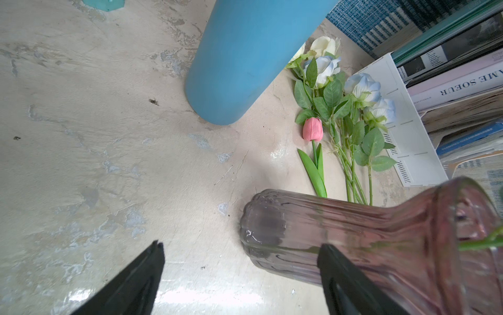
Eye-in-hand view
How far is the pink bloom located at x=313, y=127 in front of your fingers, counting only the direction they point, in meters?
About 0.249 m.
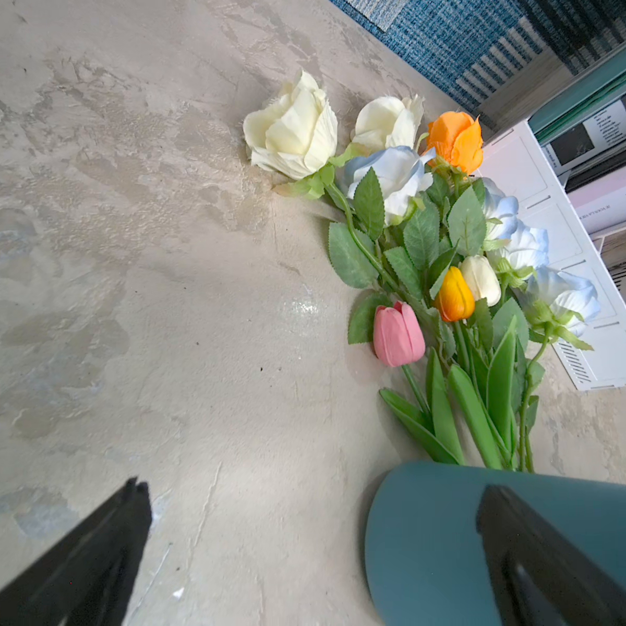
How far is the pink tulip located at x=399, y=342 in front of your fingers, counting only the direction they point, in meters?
About 0.149 m.
